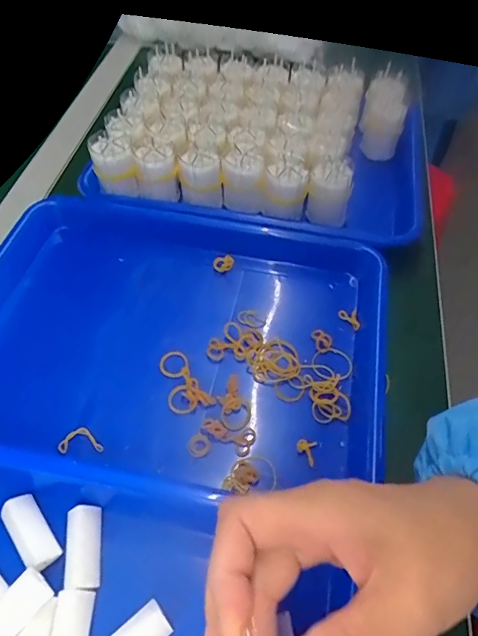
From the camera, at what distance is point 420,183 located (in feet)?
1.439

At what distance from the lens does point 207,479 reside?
30.8cm

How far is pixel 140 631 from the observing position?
25.3 centimetres

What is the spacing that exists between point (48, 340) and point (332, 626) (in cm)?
31.2

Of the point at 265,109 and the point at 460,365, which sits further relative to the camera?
the point at 460,365

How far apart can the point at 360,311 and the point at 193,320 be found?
142mm

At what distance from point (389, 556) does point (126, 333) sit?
27.6 centimetres

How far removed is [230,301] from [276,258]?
6.4 cm

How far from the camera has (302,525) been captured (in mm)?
184

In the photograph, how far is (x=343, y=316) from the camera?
0.387 m

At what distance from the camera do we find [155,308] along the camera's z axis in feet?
1.322

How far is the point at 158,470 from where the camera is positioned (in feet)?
1.029

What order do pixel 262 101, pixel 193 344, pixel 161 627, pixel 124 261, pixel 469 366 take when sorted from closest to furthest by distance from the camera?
pixel 161 627, pixel 193 344, pixel 124 261, pixel 262 101, pixel 469 366

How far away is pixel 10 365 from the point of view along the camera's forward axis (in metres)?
0.371

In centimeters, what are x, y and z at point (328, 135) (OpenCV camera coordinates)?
(8.4, -17.2, 43.5)

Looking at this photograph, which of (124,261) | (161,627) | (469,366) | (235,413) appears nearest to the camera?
(161,627)

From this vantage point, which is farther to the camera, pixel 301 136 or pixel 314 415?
pixel 301 136

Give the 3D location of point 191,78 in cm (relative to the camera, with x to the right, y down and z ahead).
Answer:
(-5.1, -25.6, 49.2)

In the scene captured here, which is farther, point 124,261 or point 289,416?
point 124,261

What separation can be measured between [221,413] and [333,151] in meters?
0.254

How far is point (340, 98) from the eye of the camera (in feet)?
1.544

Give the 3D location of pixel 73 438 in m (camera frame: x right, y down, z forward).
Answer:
(-0.116, 0.084, 0.324)
